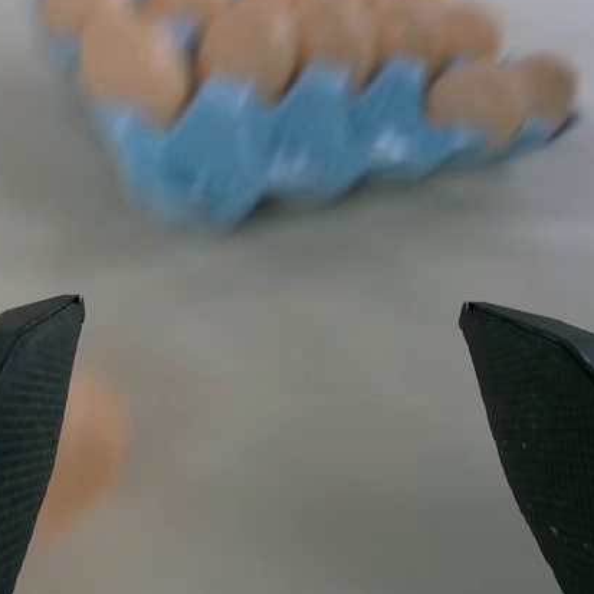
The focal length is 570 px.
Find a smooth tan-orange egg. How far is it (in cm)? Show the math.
Location: (250, 45)
Endpoints: (205, 31), (297, 60)
Apparent size = √((297 - 205)² + (60 - 31)²) = 96 px
Physical size ≈ 3.7 cm
Distance from the camera = focal length × physical size / apparent size = 570 × 3.7 / 96 = 22.0 cm
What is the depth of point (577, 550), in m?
0.070
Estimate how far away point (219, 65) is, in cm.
21.1
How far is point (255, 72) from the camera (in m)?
0.209
